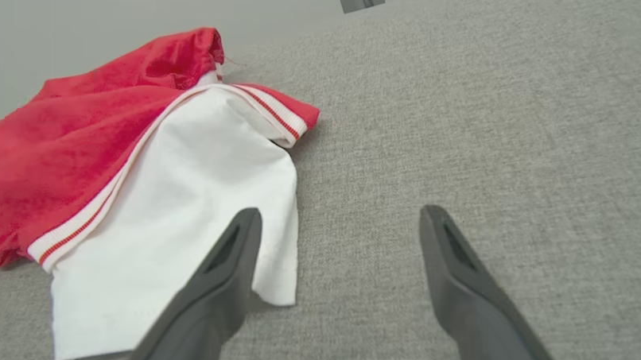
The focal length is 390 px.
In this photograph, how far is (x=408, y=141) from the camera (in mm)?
172

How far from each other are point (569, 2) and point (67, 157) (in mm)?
284

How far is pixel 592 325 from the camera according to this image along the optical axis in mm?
100

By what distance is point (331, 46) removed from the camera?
10.97 inches

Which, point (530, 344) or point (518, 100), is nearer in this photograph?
point (530, 344)

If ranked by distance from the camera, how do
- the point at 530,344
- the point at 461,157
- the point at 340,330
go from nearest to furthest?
the point at 530,344 < the point at 340,330 < the point at 461,157

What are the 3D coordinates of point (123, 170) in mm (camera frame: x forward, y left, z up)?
(177, 87, 4)

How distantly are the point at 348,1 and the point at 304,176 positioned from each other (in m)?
0.505

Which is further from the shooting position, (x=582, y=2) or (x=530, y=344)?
(x=582, y=2)

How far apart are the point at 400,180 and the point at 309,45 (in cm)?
17.5

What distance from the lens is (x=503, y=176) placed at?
0.143 metres

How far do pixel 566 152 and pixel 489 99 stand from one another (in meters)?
0.045

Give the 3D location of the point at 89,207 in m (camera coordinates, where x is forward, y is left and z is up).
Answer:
(0.184, 0.107, -0.013)

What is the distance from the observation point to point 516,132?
0.155 m

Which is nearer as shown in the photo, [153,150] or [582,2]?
[153,150]

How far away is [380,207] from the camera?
15.1cm

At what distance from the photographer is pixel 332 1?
0.598m

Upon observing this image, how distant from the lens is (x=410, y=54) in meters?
0.228

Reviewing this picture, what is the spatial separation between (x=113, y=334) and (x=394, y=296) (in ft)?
0.334

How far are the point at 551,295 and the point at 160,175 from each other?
15.3 cm

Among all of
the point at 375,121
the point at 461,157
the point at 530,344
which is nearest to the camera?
the point at 530,344

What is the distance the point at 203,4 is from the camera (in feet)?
2.032

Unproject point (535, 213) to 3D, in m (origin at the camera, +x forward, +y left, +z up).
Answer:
(0.128, -0.072, -0.011)
